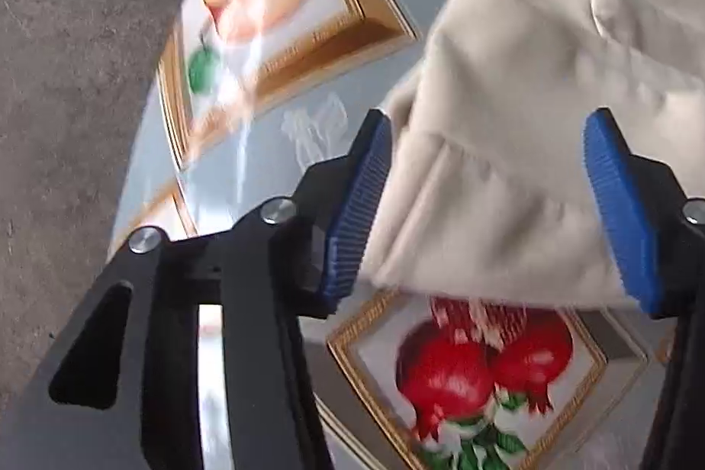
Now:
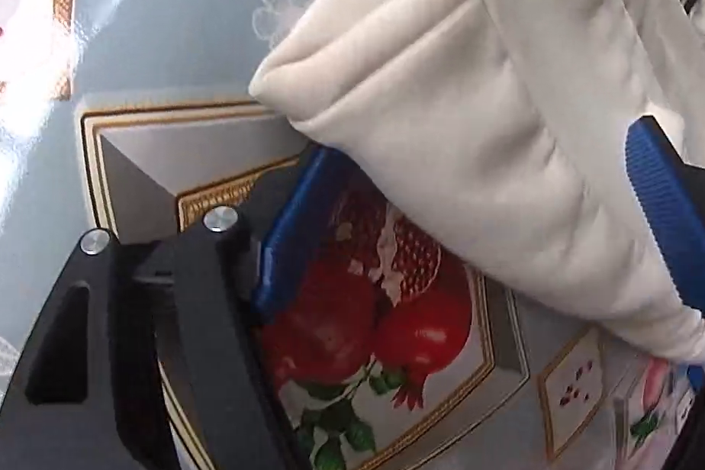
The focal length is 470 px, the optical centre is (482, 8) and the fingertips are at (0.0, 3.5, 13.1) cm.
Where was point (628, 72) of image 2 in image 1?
[631, 87]
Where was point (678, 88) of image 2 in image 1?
out of view
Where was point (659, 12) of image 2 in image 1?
out of view
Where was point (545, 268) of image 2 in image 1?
[598, 289]
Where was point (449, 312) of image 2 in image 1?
[548, 338]
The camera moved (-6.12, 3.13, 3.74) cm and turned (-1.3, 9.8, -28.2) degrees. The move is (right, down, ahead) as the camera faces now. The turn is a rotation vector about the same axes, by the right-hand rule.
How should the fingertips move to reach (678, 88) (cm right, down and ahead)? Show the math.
Same point in image 1: out of view, so can't triangulate
Depth by eye: about 34.7 cm
Right of the camera: about 15.6 cm
Down from the camera: about 6.4 cm
Offset = (right, down, depth) - fingertips = (15.6, 6.4, 34.7) - (0.0, 3.5, 13.1) = (15.6, 2.9, 21.6) cm
Between the fingers? no
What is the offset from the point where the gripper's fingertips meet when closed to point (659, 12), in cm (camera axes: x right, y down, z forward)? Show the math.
Same point in image 1: out of view, so can't triangulate
Depth by eye: about 32.7 cm
Right of the camera: about 13.0 cm
Down from the camera: about 0.3 cm
Offset = (right, down, depth) - fingertips = (13.0, 0.3, 32.7) - (0.0, 3.5, 13.1) = (13.0, -3.2, 19.6) cm
Between the fingers? no
